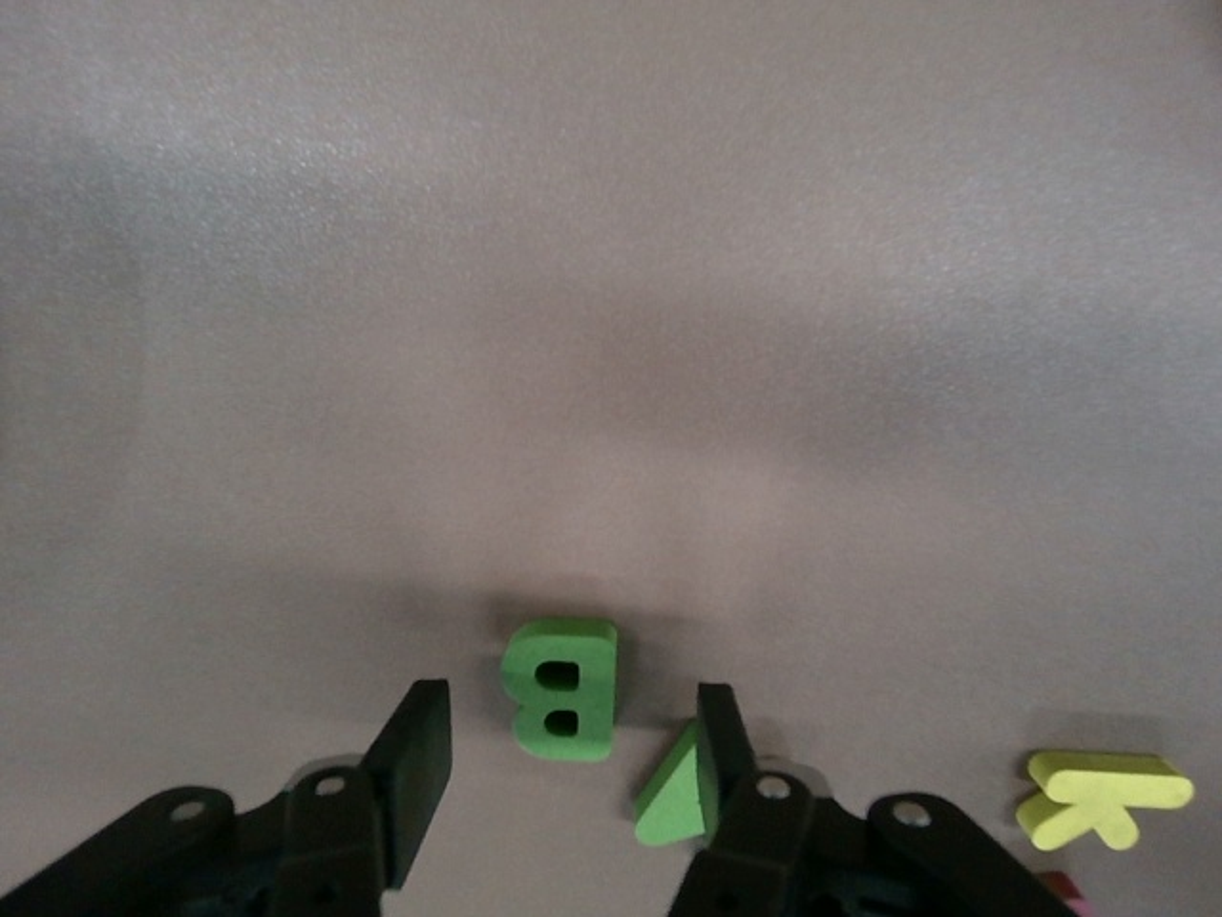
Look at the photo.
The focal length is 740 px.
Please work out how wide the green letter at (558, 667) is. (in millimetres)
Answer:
about 23 mm
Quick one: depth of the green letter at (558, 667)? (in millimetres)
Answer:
about 167 mm
